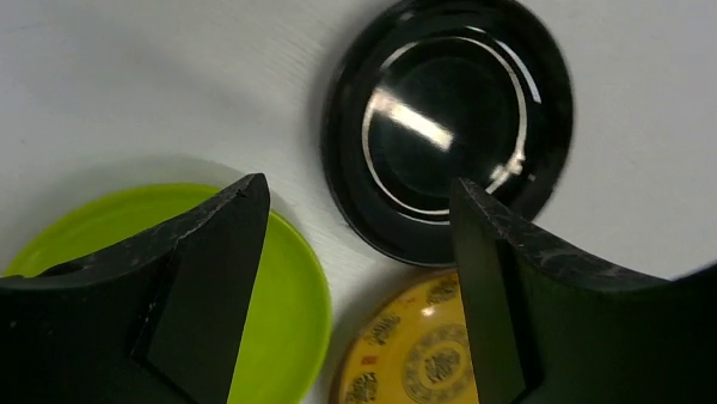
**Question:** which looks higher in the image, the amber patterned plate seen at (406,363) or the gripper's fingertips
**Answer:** the gripper's fingertips

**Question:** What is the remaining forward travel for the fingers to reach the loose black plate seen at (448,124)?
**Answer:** 8.8 cm

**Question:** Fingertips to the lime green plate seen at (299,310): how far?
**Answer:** 12.5 cm

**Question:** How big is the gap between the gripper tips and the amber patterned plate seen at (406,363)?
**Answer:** 18.1 cm

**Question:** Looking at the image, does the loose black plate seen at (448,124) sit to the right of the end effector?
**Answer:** yes

